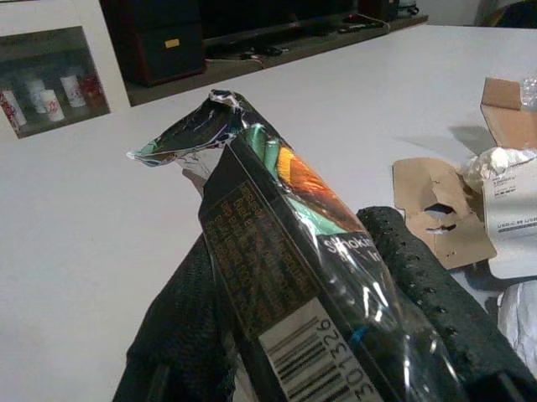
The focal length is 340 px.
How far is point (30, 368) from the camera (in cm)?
17.8
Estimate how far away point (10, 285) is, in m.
0.229
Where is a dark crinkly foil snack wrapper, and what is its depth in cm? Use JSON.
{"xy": [315, 316], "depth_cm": 5.8}
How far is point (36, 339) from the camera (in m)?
0.192
